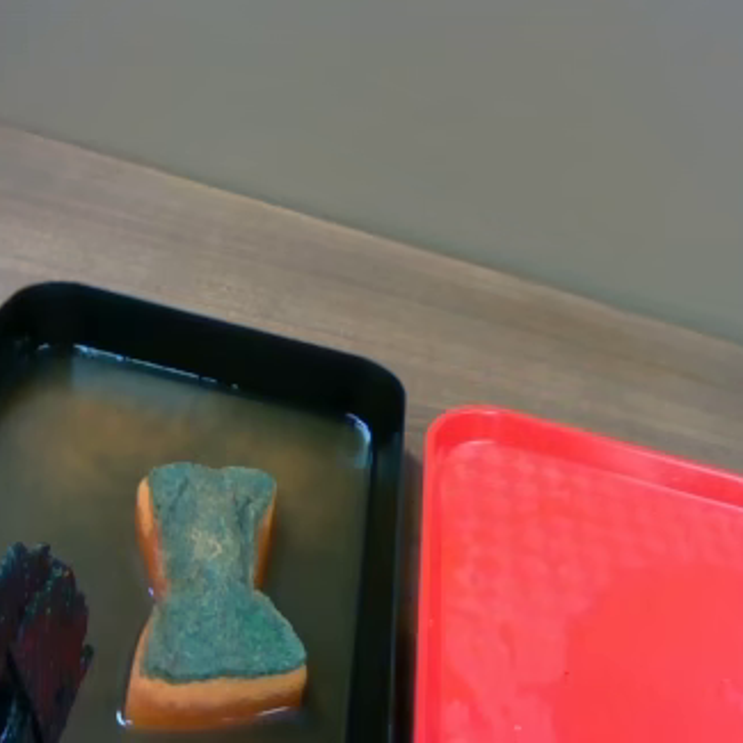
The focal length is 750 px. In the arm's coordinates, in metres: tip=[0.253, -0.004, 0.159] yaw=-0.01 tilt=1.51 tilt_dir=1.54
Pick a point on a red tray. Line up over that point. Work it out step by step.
Red tray: at (620, 563)
Spot straight below the gripper: below the image
Error right in the image ≈ 0.149 m
Error up in the image ≈ 0.200 m
Image right, in the arm's axes = (cos(yaw), sin(yaw)) = (cos(-0.01), sin(-0.01)) = (1.000, -0.010)
Image up, in the arm's axes = (-sin(yaw), cos(yaw)) = (0.010, 1.000)
Move = error right · image right + error up · image up = 0.149 · (1.000, -0.010) + 0.200 · (0.010, 1.000) = (0.151, 0.199) m
Target = tip + move = (0.253, -0.004) + (0.151, 0.199) = (0.404, 0.195) m
Length of the move = √(0.151² + 0.199²) = 0.250 m
Lined up before the move (within 0.02 m)? 0.250 ≥ 0.02, so no
